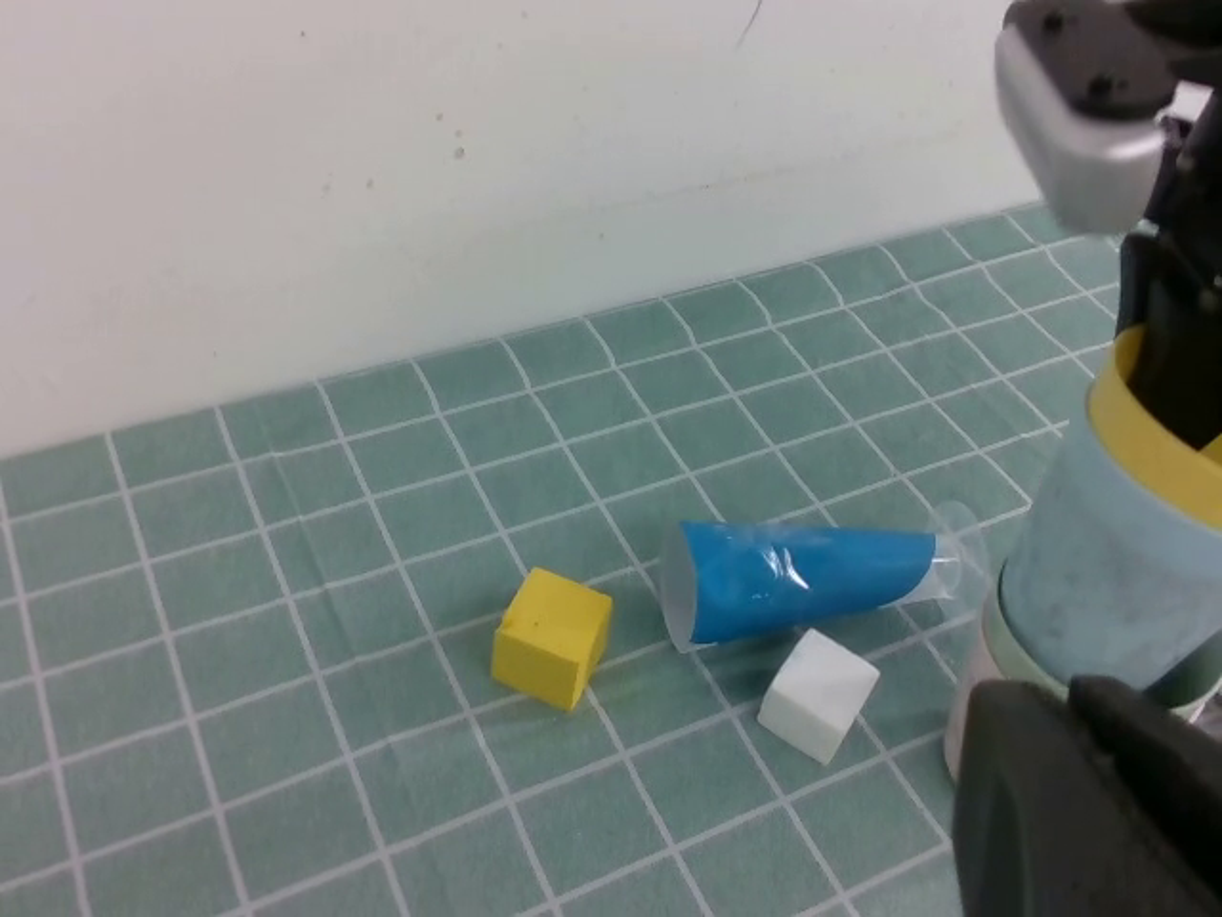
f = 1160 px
[request] Given that the yellow cube at [548, 644] won't move, must the white cube at [821, 688] go left or right to reach it?
[reply] left
[request] Is the white cube at [821, 688] more than 0.02 m wide from edge to edge?
[reply] yes
